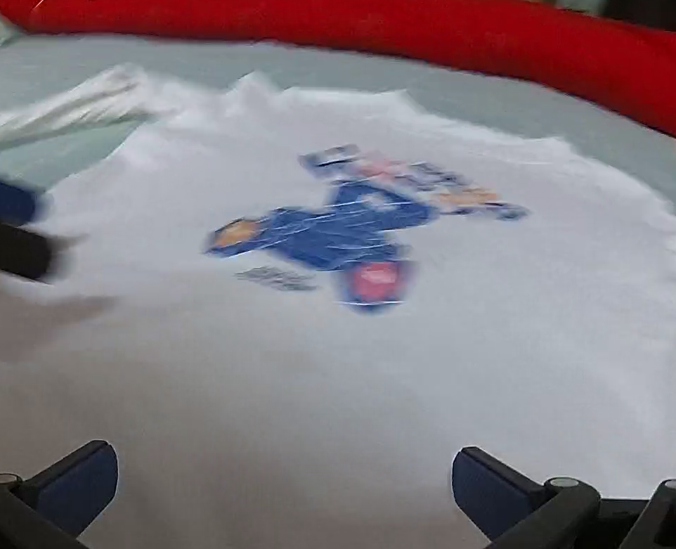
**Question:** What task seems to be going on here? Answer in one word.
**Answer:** Folding

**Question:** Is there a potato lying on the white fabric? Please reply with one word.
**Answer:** No

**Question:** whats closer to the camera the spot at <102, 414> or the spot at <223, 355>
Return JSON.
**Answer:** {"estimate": "spot at <102, 414>"}

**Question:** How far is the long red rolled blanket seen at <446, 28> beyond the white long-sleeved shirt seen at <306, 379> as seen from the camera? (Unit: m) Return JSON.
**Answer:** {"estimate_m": 0.489}

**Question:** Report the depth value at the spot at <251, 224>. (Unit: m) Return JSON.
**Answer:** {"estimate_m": 0.285}

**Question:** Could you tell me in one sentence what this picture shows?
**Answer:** A white garment with a blue, red and orange printed design lies spread out on a pale surface, with a long red padded roll behind it and dark gripper fingers at the edges.

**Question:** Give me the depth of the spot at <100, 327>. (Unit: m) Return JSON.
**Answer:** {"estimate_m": 0.212}

